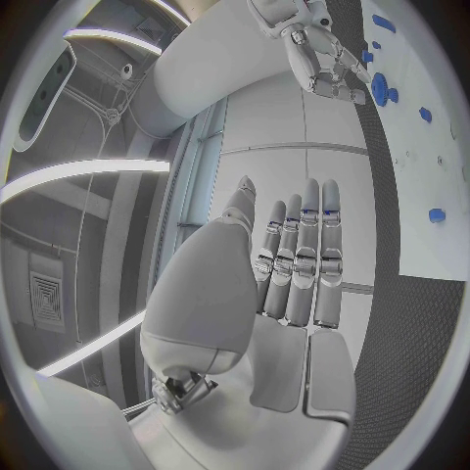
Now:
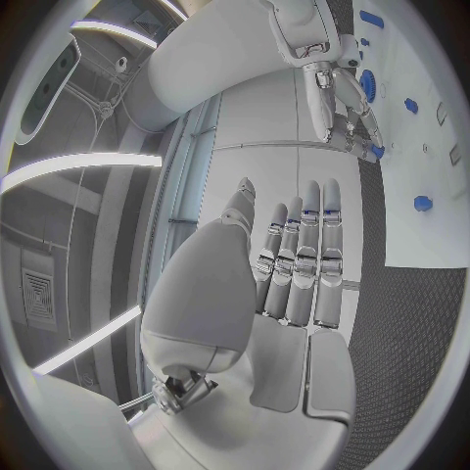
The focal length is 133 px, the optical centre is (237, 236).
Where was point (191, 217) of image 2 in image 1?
[199, 221]
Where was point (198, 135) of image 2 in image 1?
[205, 140]
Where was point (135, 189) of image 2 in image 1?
[144, 194]
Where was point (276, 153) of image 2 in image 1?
[284, 155]
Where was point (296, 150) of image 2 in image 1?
[304, 152]
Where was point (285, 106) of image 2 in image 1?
[292, 107]
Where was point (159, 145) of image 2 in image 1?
[166, 150]
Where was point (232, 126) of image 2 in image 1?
[239, 130]
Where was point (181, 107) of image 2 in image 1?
[187, 112]
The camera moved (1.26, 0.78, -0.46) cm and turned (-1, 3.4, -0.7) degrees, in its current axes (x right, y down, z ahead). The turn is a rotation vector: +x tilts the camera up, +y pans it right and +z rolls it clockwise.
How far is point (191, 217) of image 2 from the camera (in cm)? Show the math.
Match in image 1: (199, 221)
Lens distortion: small
Corrected for the turn = (199, 221) rotated by (1, -3.4, 0.7) degrees = (190, 218)
Disparity in x = 190 - 191 = -1 px, too small to triangulate
Depth ~ 173.1 cm
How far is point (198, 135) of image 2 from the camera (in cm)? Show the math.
Match in image 1: (205, 140)
Lens distortion: too large to triangulate
Depth ~ 189.7 cm
